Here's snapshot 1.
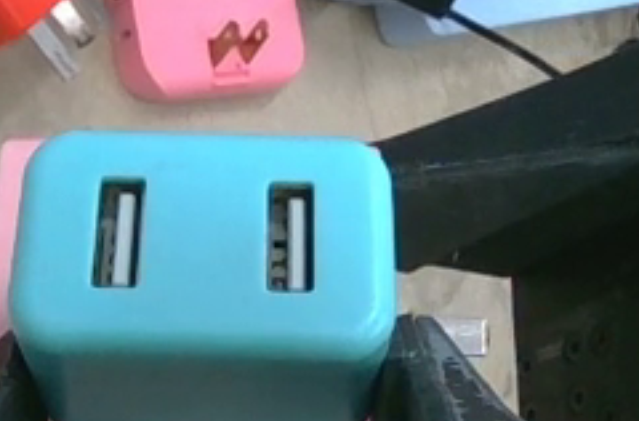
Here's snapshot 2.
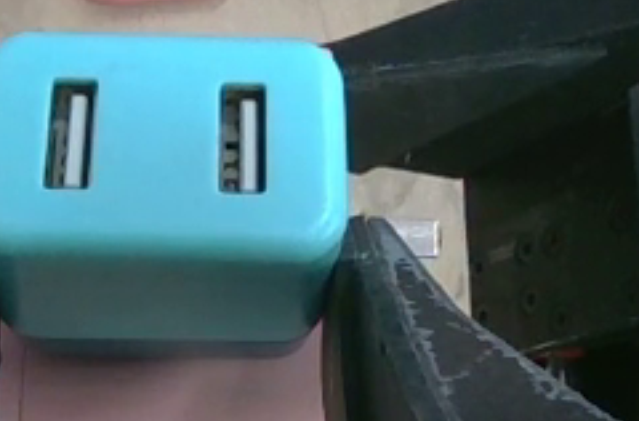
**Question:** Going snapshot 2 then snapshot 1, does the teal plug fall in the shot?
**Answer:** yes

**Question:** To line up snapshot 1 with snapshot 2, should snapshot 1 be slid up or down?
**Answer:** up

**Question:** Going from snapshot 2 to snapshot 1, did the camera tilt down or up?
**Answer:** up

